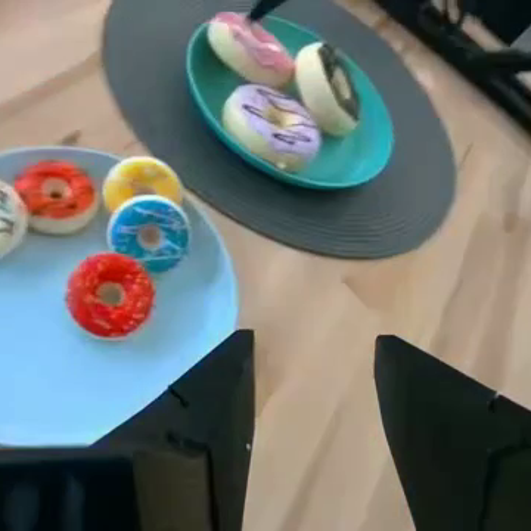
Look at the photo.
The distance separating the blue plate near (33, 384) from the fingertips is 19.8 centimeters.
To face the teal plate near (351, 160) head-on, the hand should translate 5.5 centimeters to the right and 0.1 centimeters up.
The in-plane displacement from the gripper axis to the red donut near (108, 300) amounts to 10.7 centimeters to the left and 5.2 centimeters down.
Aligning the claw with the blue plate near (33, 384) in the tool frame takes 13.8 centimeters to the left and 8.4 centimeters down.
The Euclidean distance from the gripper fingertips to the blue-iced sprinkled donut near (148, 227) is 20.2 centimeters.
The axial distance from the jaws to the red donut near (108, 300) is 15.1 centimeters.
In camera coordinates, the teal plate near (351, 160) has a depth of 43.4 centimeters.
